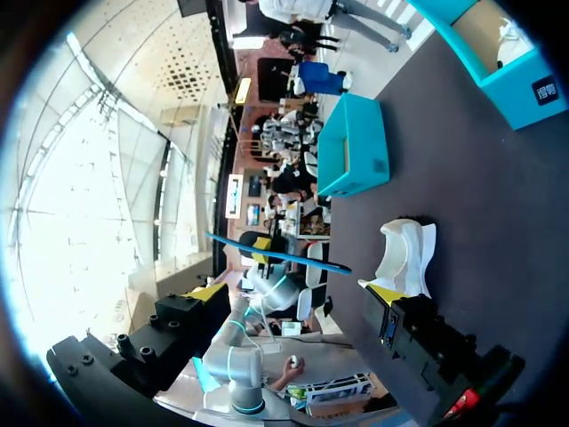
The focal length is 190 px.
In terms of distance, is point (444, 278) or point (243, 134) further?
point (243, 134)

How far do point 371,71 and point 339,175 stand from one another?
2110mm

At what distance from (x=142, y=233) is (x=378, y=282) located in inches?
235.24

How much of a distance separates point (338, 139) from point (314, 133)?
362.0 centimetres

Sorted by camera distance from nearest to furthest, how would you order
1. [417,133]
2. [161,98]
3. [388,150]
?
[417,133]
[388,150]
[161,98]

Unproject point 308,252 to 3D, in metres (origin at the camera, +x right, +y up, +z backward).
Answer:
(0.095, -0.286, -1.596)

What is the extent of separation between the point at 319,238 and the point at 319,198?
2.312 ft

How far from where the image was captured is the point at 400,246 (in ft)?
1.121

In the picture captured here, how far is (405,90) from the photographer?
1.234ft

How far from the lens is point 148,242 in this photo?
4260 millimetres

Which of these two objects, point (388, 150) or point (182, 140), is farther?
point (182, 140)

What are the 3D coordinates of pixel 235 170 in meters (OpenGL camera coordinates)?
(-2.598, 2.041, -7.401)

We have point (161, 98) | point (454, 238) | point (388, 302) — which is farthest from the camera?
point (161, 98)

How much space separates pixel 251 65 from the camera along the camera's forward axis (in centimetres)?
496.9

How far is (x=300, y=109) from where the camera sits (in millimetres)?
4776

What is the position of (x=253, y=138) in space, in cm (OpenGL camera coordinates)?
(-177.5, 331.3, -707.1)

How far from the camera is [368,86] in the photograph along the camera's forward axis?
190.2cm

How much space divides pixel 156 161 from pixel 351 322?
6529mm

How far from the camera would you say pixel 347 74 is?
245.5 centimetres

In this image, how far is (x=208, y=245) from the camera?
7.287 m

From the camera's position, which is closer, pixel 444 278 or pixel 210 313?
pixel 210 313

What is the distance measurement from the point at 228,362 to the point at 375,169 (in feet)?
2.398

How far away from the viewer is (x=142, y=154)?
12.793ft
